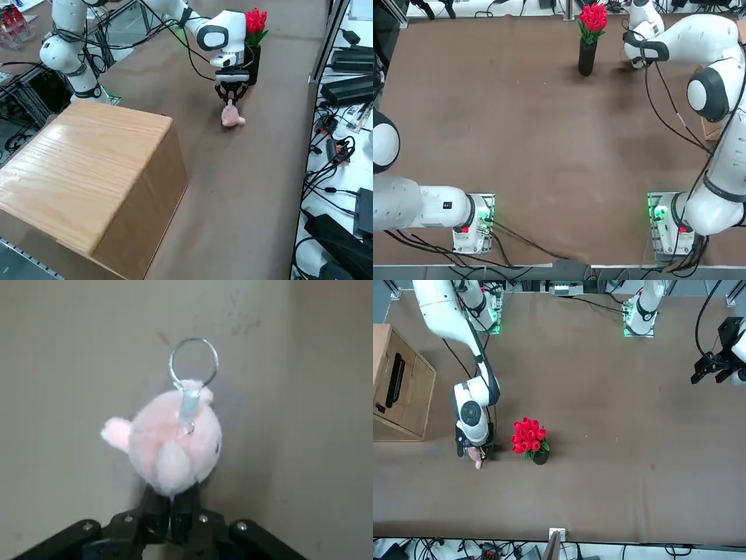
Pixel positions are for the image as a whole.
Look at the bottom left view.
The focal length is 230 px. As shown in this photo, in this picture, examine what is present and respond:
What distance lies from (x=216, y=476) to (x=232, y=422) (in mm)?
58

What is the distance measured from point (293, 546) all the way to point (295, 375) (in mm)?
174

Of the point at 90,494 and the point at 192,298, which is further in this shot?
the point at 192,298

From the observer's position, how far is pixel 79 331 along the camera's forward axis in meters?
0.249

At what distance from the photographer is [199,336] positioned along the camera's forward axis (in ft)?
0.818

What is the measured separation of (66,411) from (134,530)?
0.607 feet

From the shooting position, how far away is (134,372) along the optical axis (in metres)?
0.242

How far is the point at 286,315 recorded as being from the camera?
0.832 ft

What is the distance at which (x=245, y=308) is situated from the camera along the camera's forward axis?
10.03 inches

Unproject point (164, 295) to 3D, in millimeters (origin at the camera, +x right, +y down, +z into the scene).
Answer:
(-27, -145, 257)

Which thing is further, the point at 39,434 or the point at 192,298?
the point at 192,298

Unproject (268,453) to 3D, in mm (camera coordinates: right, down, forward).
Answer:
(82, 32, 231)

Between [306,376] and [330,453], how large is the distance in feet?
0.278

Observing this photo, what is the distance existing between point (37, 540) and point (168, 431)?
191 mm

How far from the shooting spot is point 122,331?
0.249 meters

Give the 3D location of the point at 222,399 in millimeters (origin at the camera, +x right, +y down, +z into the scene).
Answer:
(36, -24, 239)

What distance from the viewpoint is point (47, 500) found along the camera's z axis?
8.76 inches

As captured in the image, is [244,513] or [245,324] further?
[245,324]

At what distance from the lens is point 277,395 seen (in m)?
0.240

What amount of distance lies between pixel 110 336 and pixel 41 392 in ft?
0.313

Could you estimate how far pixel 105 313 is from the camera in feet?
0.828
